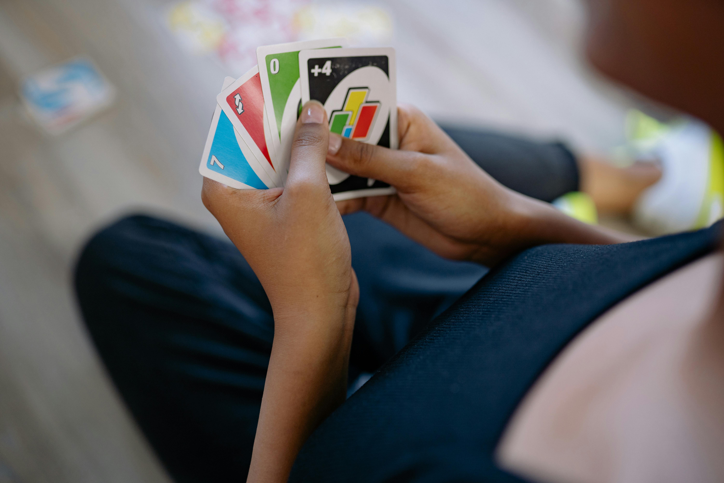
1. What is the maximum extent of the green number 0 card @ (285, 90)? Use a full sentence.
Measured along its longest side, the green number 0 card @ (285, 90) is about 0.081 meters.
2. How far is the green number 0 card @ (285, 90) from me, looking through this camera? Use a full sentence.
From the lens, the green number 0 card @ (285, 90) is about 0.295 meters away.
3. Distance of the green number 0 card @ (285, 90) relative to the red uno card @ (251, 118)? Use a full sentence.
The real-world distance between the red uno card @ (251, 118) and the green number 0 card @ (285, 90) is approximately 0.028 meters.
4. Say the depth of the red uno card @ (251, 118). Use a full sentence.
The camera depth at the red uno card @ (251, 118) is 0.287 meters.
